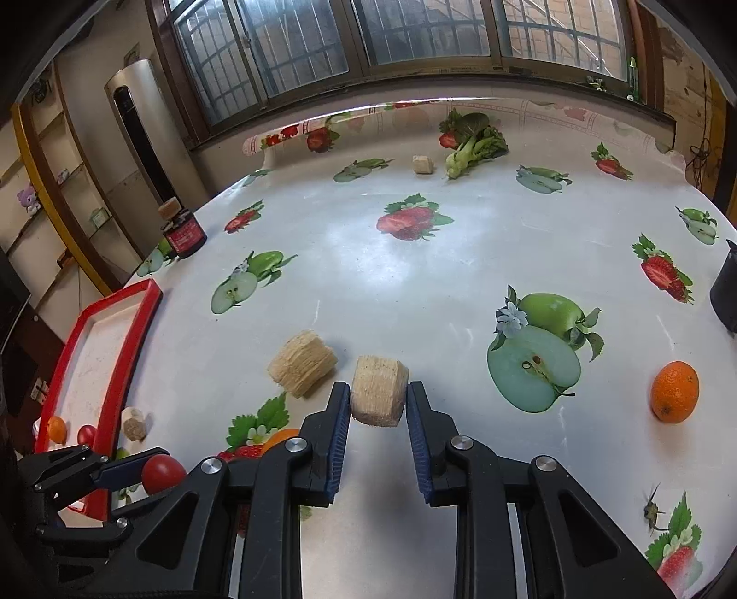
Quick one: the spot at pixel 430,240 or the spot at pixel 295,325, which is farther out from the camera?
the spot at pixel 430,240

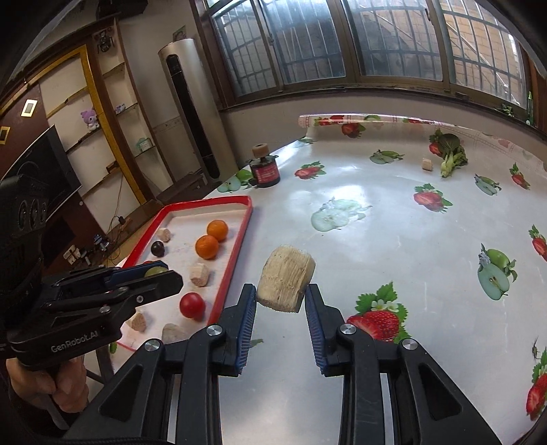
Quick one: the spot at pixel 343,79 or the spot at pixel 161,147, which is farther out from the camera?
the spot at pixel 161,147

